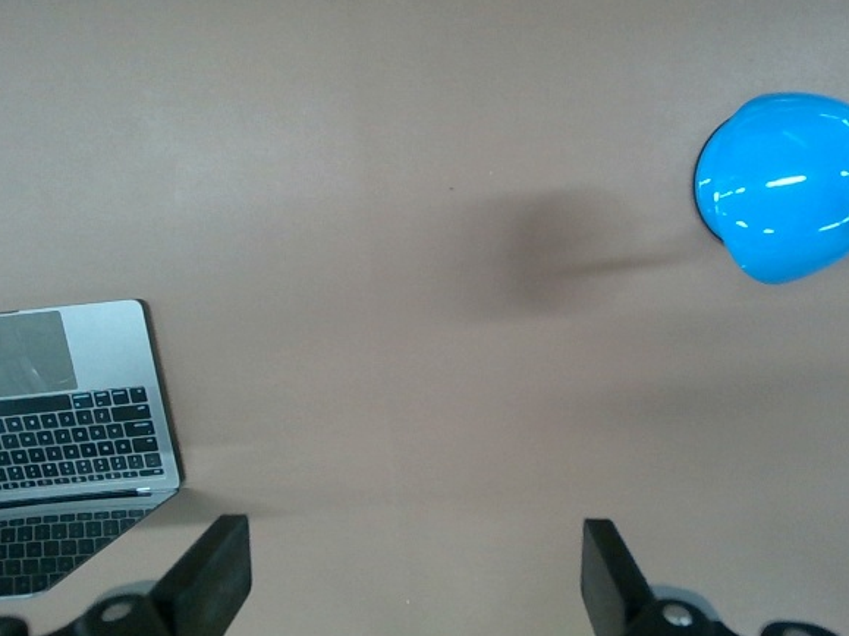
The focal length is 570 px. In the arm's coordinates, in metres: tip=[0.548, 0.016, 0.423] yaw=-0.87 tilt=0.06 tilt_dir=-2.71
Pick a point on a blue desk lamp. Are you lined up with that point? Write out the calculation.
Blue desk lamp: pixel (801, 175)
Where the gripper would land: (449, 312)
Gap right in the picture ≈ 0.205 m
Gap up in the picture ≈ 0.115 m
Picture right, in the arm's axes = (cos(yaw), sin(yaw)) = (cos(-0.87), sin(-0.87)) = (0.645, -0.764)
Picture up, in the arm's axes = (-sin(yaw), cos(yaw)) = (0.764, 0.645)
Move = gap right × picture right + gap up × picture up = 0.205 × (0.645, -0.764) + 0.115 × (0.764, 0.645) = (0.220, -0.082) m
Goal = tip + move = (0.548, 0.016) + (0.220, -0.082) = (0.768, -0.066) m
Length of the move = √(0.220² + (-0.082)²) = 0.235 m
Lined up (within 0.02 m)? 0.235 ≥ 0.02, so no
